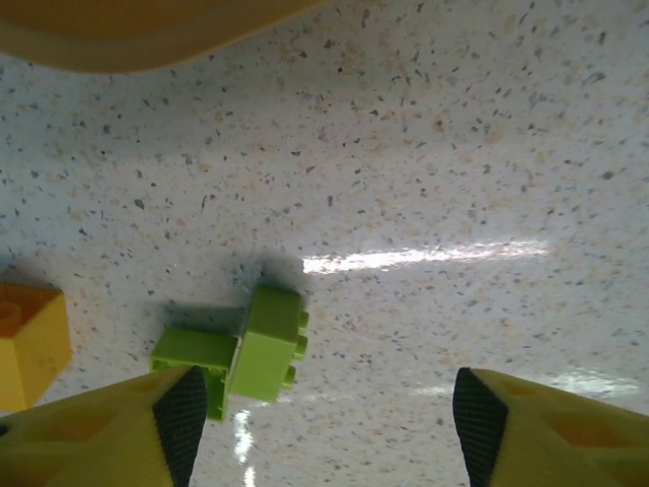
Query: If the gripper were to line up with the green lego at <274, 342>, would it shift left or right?
A) left
B) right
Result: A) left
Query: Tell me the sideways distance I'd have to cover to line up with the yellow lego at <34, 337>.
A) left by 4.5 inches
B) right by 4.5 inches
Result: A) left by 4.5 inches
Query: Project the fingertip-to-yellow lego at <34, 337> vector onto the approach axis: how long is it?
A) 1.9 inches
B) 1.3 inches
C) 2.7 inches
D) 0.9 inches
Result: A) 1.9 inches
Query: In 3D, how far are the fingertips from the yellow-orange container at <97, 36>?
A) 7.4 inches
B) 3.4 inches
Result: B) 3.4 inches
Query: How far forward is the green lego at <274, 342>, measured from the fingertips along where the gripper points?
A) 1.6 inches
B) 1.1 inches
Result: A) 1.6 inches
